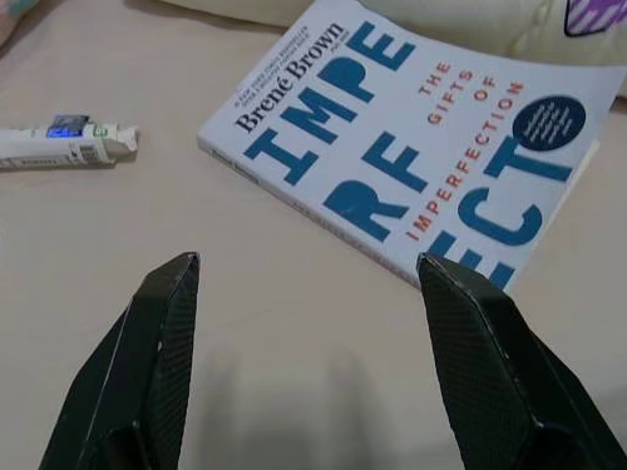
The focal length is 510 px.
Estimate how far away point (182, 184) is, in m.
0.308
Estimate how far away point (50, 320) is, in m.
0.260
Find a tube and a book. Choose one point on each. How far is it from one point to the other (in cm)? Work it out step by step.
Tube: pixel (14, 146), depth ≈ 31.3 cm
Book: pixel (405, 133), depth ≈ 30.0 cm
Gap across the image ≈ 23.7 cm
Depth gap = 31.3 − 30.0 = 1.3 cm
Straight-line distance = √(gap across the image² + depth gap²) = √(23.7² + 1.3²) = 23.7 cm
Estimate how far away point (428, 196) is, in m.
0.280
